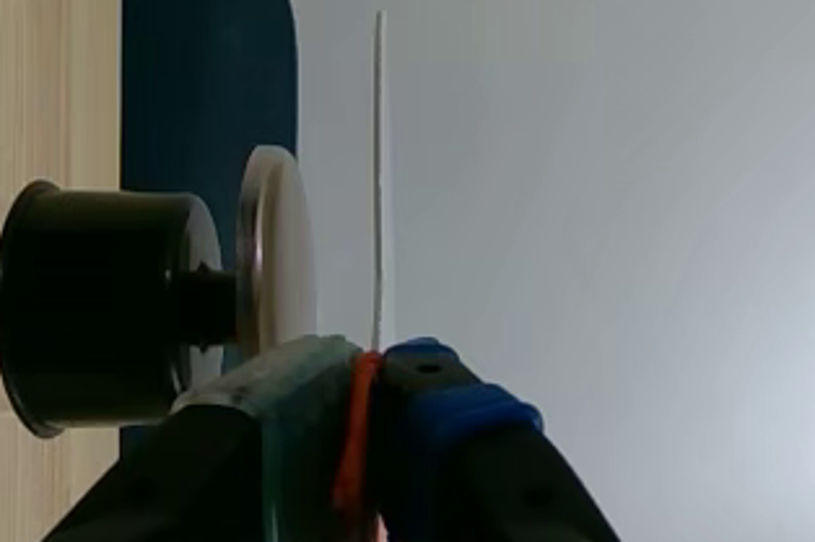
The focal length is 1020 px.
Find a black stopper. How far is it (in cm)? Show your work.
Pixel: (112, 289)
Edges: (114, 193), (114, 424)
Size in pixels = 424 - 193 = 231 px
True size ≈ 3.5 cm
Distance = focal length × true size / size in pixels = 1020 × 3.5 / 231 = 15.5 cm
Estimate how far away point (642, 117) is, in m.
1.253
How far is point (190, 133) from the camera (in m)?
0.607
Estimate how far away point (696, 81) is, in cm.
120.6
